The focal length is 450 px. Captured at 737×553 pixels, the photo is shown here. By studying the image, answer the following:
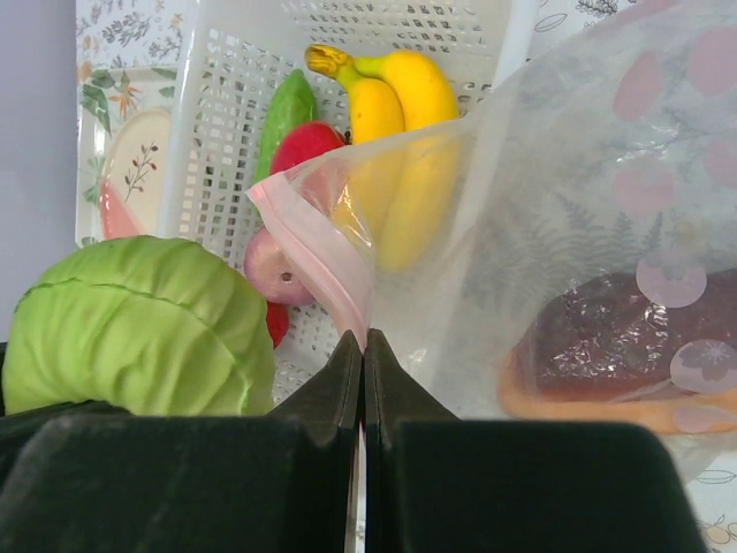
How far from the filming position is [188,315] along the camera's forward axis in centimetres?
16.0

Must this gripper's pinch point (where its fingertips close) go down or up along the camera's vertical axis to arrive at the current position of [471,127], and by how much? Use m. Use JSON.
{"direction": "up", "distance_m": 0.102}

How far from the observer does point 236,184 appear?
1.369 feet

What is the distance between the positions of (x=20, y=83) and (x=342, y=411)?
770 millimetres

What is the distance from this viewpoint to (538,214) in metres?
0.308

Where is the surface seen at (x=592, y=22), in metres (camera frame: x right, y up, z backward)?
(0.145, 0.168, -0.290)

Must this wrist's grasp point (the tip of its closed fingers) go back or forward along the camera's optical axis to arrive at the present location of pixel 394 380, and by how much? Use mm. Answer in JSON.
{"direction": "back", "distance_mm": 50}

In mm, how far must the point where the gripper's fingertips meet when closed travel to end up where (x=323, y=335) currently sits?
272

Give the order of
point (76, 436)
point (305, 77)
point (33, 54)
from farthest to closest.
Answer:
point (33, 54) > point (305, 77) > point (76, 436)

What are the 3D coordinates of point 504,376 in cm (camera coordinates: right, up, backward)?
(9.4, -6.5, -31.2)

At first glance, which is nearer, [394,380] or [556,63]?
[394,380]

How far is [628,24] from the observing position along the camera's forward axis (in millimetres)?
278

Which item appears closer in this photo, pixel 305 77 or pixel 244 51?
pixel 244 51

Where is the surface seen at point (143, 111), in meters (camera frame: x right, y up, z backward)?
(-0.270, 0.204, -0.536)

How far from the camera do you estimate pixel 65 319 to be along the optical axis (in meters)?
0.151

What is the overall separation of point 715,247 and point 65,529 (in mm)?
327

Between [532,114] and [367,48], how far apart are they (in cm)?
14.7

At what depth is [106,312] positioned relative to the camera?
0.491 ft

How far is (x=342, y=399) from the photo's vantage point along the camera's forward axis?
3.47 inches

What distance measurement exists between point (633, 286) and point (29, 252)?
2.490 feet

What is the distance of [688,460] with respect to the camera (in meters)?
0.275

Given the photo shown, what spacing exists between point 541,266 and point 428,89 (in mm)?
140

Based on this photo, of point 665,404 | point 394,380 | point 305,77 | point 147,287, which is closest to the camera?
point 394,380

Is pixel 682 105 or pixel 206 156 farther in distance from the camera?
pixel 206 156

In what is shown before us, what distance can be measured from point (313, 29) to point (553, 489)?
418 mm

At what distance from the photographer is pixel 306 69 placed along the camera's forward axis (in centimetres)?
40.9

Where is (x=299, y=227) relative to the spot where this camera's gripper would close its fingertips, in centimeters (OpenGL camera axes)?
(-2.3, 3.8, -1.2)
